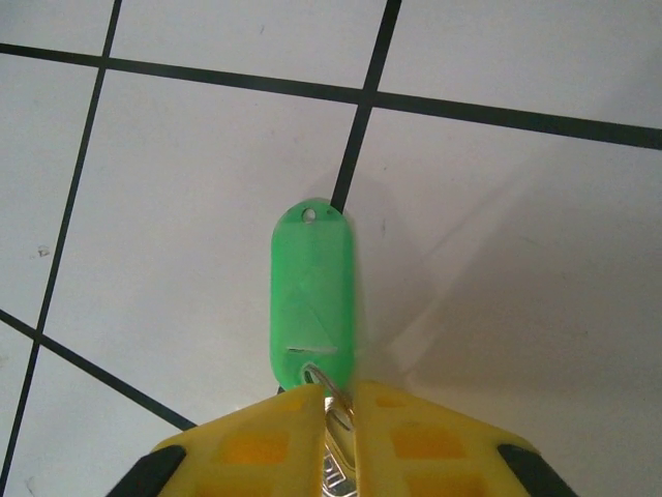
From the point at (497,103), how far is the key at pixel (310,295) in inches? Reply in plain English.
Estimated: 2.4 inches.
What's the as-the-crow-flies distance from the point at (387,314) to the point at (259,258) in inches? Reply in plain English.
Straight line: 1.5 inches.
Measure how far the point at (119,152) and the point at (106,164) are from each other. Give it in inches. Reply in plain English.
About 0.3 inches apart.
Please compute the straight-line distance between the point at (120,151) and the point at (626,280). Give it in inches. Reply in plain English.
Looks like 5.7 inches.
What's the depth to the key at pixel (310,295) in inches? Reply in plain English.
4.0 inches or so.
What is the depth value of the point at (497,103) in inches? Reply in plain English.
Close to 3.5 inches.
Does the point at (120,151) or the point at (259,258) sit farther from the camera? Reply in plain English.
The point at (120,151) is further away.
